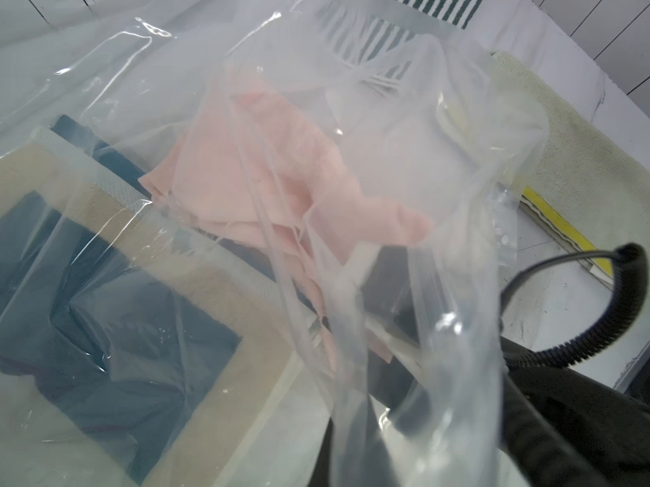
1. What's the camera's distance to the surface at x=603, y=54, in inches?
approximately 17.7 inches
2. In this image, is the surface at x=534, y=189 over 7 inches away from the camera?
yes
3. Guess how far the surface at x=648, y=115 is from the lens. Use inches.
approximately 17.3 inches
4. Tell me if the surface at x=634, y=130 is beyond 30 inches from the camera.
no
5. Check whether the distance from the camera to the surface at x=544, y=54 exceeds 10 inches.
yes
